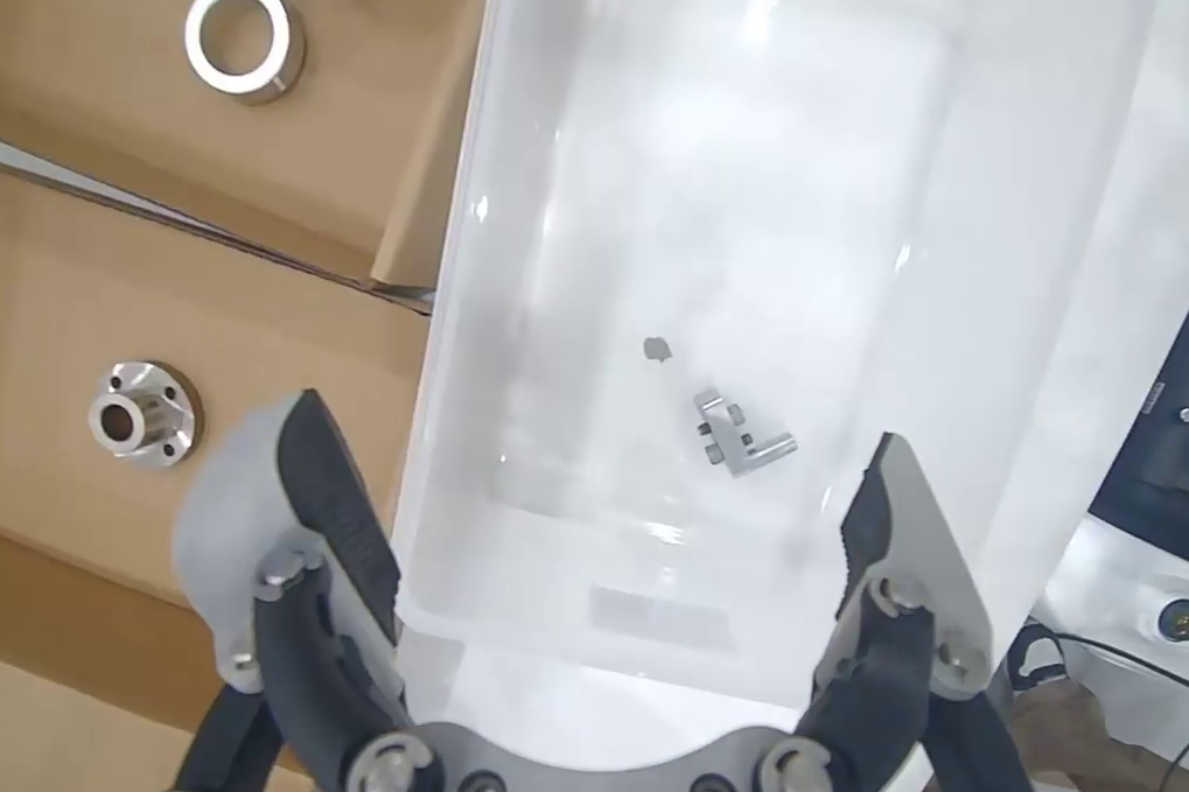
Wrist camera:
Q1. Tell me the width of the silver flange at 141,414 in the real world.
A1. 0.049 m

